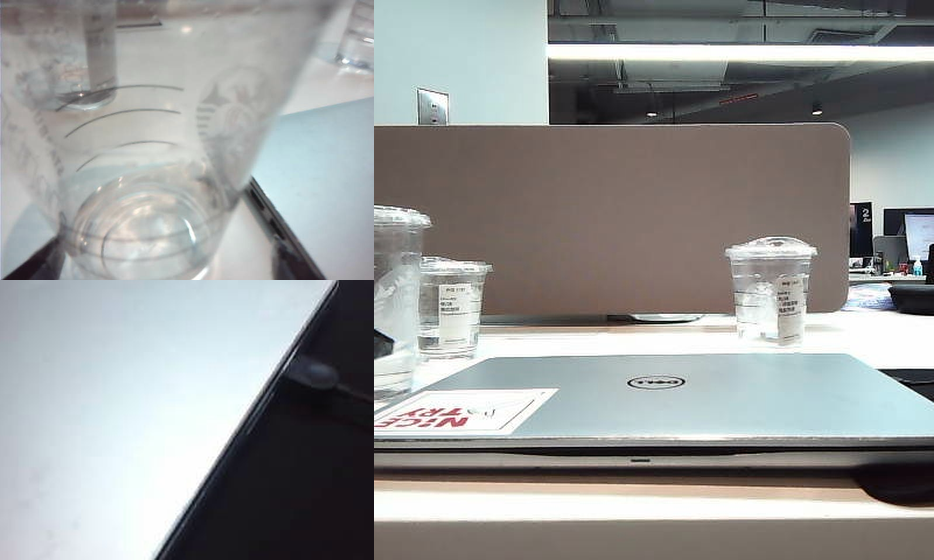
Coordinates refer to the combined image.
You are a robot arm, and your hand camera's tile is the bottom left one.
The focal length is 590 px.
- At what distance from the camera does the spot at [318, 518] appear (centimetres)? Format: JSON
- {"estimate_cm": 20.7}
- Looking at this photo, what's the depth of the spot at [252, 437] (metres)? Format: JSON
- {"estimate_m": 0.231}
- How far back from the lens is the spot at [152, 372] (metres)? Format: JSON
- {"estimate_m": 0.233}
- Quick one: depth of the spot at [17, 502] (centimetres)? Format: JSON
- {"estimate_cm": 19.7}
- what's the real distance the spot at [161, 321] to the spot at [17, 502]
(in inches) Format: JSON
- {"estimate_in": 3.9}
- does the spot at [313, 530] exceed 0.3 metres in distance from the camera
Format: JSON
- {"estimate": false}
